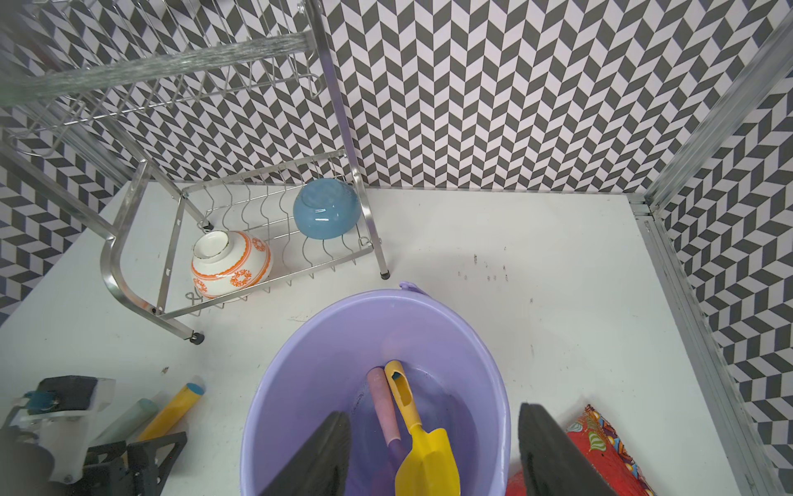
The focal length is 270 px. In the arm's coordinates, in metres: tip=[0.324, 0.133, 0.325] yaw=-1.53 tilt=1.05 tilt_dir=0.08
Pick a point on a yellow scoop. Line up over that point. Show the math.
Yellow scoop: pixel (423, 451)
Going straight down, the gripper lands at: (432, 446)
Gap right in the picture ~ -0.009 m
Gap up in the picture ~ -0.005 m
Picture right, in the arm's axes = (cos(yaw), sin(yaw)) = (cos(-1.53), sin(-1.53)) = (0.041, -0.999)
Picture up, in the arm's axes = (-sin(yaw), cos(yaw)) = (0.999, 0.041)
Move = gap right * picture right + gap up * picture up = -0.009 * (0.041, -0.999) + (-0.005) * (0.999, 0.041) = (-0.005, 0.009) m
New position = tip + move = (0.324, 0.133) + (-0.005, 0.009) = (0.319, 0.142) m
Length of the move = sqrt((-0.005)**2 + 0.009**2) = 0.010 m
Lined up already (within 0.02 m)? 0.010 < 0.02, so yes
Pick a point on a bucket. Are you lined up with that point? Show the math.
Bucket: pixel (300, 386)
Going straight down, the gripper lands at: (432, 446)
Gap right in the picture ~ -0.124 m
Gap up in the picture ~ 0.041 m
Picture right, in the arm's axes = (cos(yaw), sin(yaw)) = (cos(-1.53), sin(-1.53)) = (0.041, -0.999)
Picture up, in the arm's axes = (-sin(yaw), cos(yaw)) = (0.999, 0.041)
Move = gap right * picture right + gap up * picture up = -0.124 * (0.041, -0.999) + 0.041 * (0.999, 0.041) = (0.036, 0.126) m
New position = tip + move = (0.324, 0.133) + (0.036, 0.126) = (0.360, 0.259) m
Length of the move = sqrt(0.036**2 + 0.126**2) = 0.131 m
Lined up (within 0.02 m)? 0.131 >= 0.02, so no
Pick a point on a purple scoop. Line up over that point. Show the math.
Purple scoop: pixel (382, 408)
Going straight down, the gripper lands at: (432, 446)
Gap right in the picture ~ -0.061 m
Gap up in the picture ~ 0.037 m
Picture right, in the arm's axes = (cos(yaw), sin(yaw)) = (cos(-1.53), sin(-1.53)) = (0.041, -0.999)
Picture up, in the arm's axes = (-sin(yaw), cos(yaw)) = (0.999, 0.041)
Move = gap right * picture right + gap up * picture up = -0.061 * (0.041, -0.999) + 0.037 * (0.999, 0.041) = (0.034, 0.062) m
New position = tip + move = (0.324, 0.133) + (0.034, 0.062) = (0.358, 0.195) m
Length of the move = sqrt(0.034**2 + 0.062**2) = 0.071 m
Lined up already (within 0.02 m)? 0.071 >= 0.02, so no
